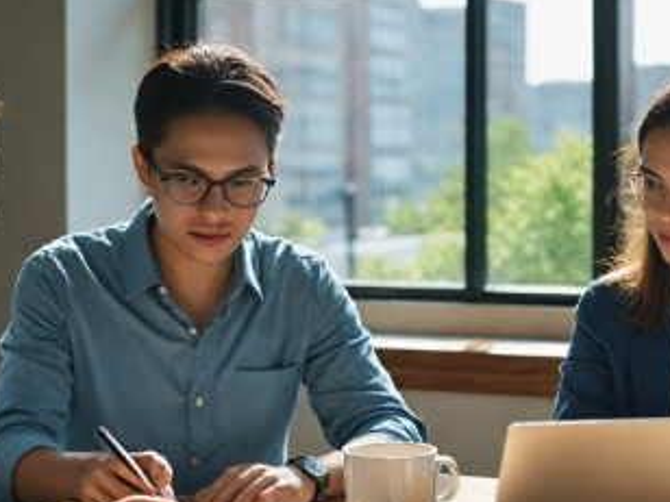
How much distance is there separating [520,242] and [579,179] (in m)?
0.20

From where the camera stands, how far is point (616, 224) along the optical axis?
11.0 ft

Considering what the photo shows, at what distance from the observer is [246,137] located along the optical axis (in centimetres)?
200

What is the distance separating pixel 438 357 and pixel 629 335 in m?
1.08

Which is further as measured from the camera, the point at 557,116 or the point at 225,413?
the point at 557,116

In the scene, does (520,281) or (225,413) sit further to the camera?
(520,281)

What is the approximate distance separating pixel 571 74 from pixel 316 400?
153cm

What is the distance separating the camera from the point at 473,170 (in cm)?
352

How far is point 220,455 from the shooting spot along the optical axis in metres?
2.10

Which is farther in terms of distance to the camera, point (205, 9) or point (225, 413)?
point (205, 9)

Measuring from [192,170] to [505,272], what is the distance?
165 centimetres

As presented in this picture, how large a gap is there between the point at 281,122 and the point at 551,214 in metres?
1.50

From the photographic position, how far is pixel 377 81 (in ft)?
11.9

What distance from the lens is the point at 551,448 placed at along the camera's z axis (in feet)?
4.66

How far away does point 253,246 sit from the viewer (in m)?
2.20

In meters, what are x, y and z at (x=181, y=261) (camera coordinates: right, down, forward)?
(-0.22, 0.02, 2.13)

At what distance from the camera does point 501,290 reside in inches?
138

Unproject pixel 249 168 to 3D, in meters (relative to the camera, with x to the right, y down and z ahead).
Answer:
(-0.12, -0.11, 1.99)

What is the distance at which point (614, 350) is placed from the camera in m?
2.18

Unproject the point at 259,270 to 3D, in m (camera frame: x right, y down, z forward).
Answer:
(-0.11, 0.03, 2.17)

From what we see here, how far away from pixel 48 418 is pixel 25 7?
5.98 ft
